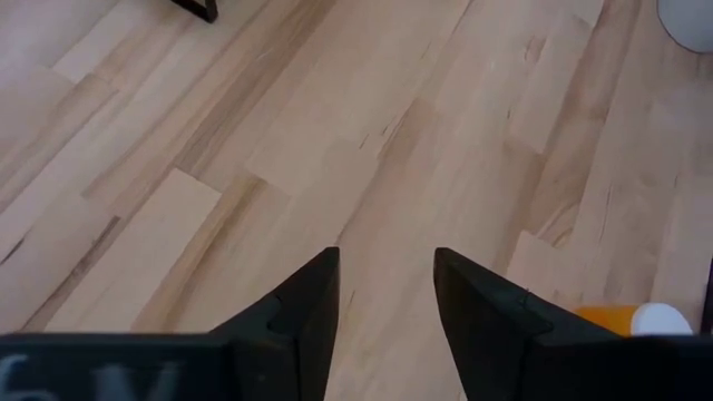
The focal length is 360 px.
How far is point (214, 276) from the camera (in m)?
0.258
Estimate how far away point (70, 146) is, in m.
0.260
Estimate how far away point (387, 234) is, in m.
0.293
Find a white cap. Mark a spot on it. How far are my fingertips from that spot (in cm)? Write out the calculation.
Where the fingertips would meet: pixel (392, 267), depth ≈ 11.0 cm
White cap: pixel (657, 319), depth ≈ 25.1 cm
Ahead = object depth − fingertip depth = 25.1 − 11.0 = 14.1 cm
Right of the fingertips ≈ 20.0 cm
Down from the fingertips ≈ 6.2 cm
Straight-line distance = √(ahead² + right² + down²) = √(14.1² + 20.0² + 6.2²) = 25.2 cm
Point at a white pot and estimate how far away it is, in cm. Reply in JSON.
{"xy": [694, 20], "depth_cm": 41.3}
